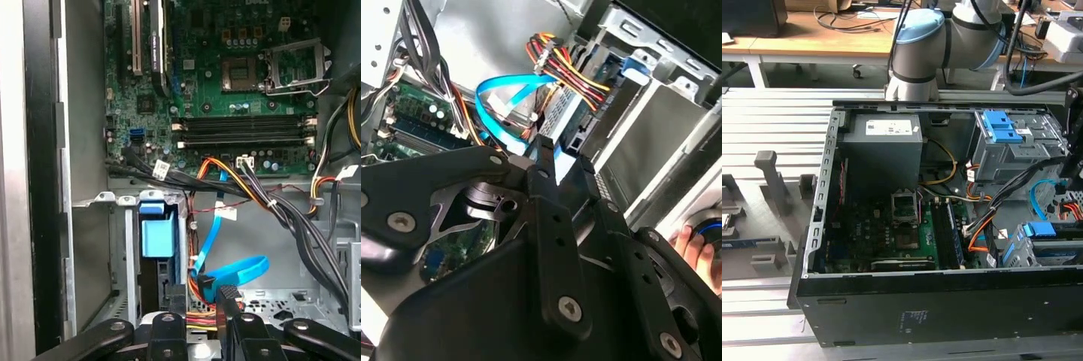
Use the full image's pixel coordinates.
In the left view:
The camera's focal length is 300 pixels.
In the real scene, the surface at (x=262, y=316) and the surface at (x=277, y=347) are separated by 25.0 cm, point to point.
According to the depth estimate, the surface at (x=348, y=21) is 27.3 cm from the camera.
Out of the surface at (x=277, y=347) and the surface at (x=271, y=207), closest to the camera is the surface at (x=277, y=347).
